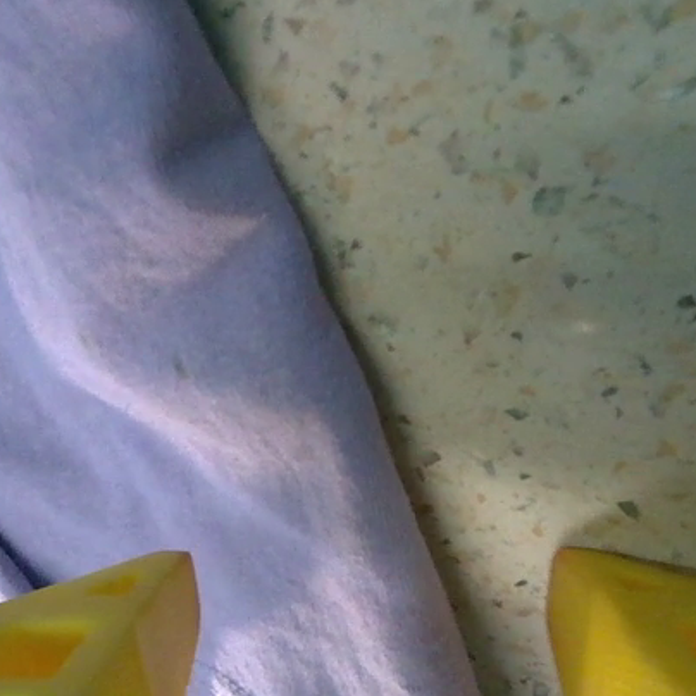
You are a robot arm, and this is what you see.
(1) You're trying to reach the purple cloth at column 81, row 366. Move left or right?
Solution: Left.
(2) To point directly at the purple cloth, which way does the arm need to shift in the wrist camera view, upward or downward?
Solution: Up.
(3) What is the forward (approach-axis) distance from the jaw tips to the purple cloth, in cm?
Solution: 2.2 centimeters.
